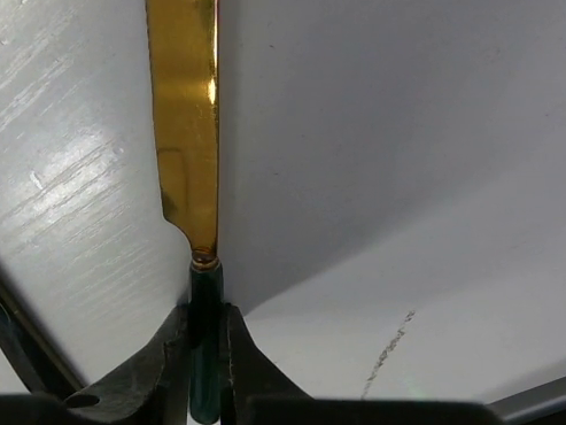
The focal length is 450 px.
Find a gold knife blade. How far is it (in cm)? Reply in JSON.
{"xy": [181, 13], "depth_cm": 8.6}
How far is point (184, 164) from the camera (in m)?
0.11
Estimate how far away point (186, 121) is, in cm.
10.0
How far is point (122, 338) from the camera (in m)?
0.15
